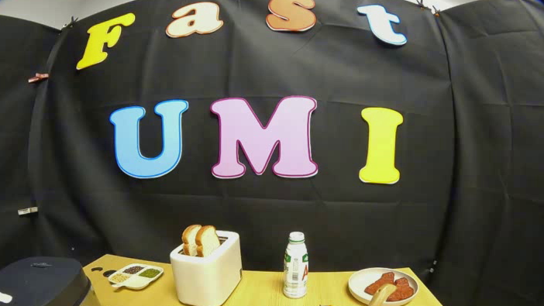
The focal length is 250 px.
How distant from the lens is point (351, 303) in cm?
49.6

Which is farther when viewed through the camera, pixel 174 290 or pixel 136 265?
pixel 136 265

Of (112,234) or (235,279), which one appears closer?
(235,279)

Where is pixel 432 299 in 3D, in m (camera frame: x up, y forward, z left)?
(-0.408, 0.444, -0.439)

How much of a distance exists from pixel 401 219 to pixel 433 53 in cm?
88.2

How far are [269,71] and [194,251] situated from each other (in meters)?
0.728

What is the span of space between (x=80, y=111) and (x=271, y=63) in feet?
2.718

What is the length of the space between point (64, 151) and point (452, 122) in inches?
65.39

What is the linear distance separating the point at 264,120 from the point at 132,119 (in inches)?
20.39

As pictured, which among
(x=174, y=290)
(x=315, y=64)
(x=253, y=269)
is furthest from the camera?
(x=315, y=64)

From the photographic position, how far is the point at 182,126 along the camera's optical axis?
34.06 inches

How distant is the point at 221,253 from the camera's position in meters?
0.534

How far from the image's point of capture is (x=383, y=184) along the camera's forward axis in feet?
2.765

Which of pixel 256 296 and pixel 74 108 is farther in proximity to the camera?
pixel 74 108

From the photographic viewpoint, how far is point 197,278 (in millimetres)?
477

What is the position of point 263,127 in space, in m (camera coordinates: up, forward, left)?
(0.102, 0.864, 0.028)

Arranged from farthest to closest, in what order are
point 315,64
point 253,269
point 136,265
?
point 315,64, point 253,269, point 136,265

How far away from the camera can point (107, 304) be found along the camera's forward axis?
0.420 metres

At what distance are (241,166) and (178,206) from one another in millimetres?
284

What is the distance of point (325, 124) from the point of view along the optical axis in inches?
34.03

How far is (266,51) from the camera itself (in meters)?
0.897

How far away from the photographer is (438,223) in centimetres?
83.2

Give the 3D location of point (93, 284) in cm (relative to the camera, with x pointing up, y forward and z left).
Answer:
(-41.6, 50.2, 54.8)
